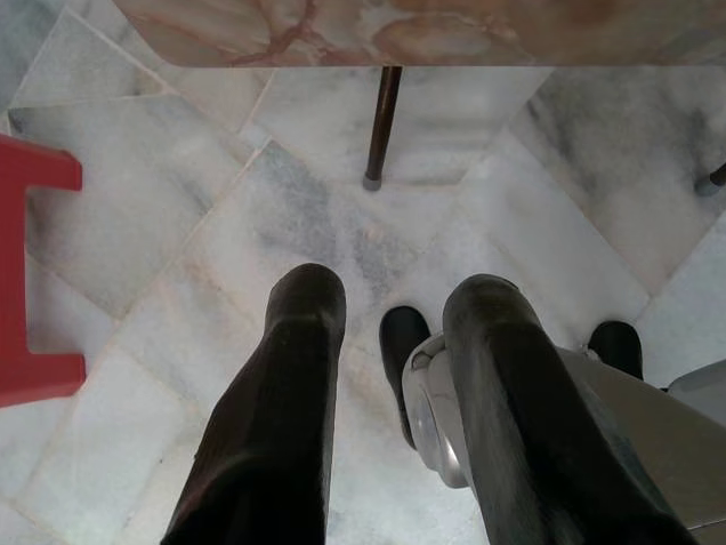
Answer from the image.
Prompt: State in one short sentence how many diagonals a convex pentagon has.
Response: A convex pentagon has five diagonals.

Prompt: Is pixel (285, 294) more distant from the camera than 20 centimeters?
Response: No

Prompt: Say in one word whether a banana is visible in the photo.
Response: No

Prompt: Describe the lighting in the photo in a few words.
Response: Dim, soft and fairly even

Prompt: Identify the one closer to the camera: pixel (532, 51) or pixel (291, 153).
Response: Should be pixel (532, 51).

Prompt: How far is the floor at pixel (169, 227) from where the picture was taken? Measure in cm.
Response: Looks like 65.3 centimeters.

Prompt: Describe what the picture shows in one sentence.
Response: Two dark gripper fingers point over a pale marble-like tiled floor, with part of a red plastic object at the left, a marbled surface edge at the top, and dark-tipped legs of a grey object at the lower right.

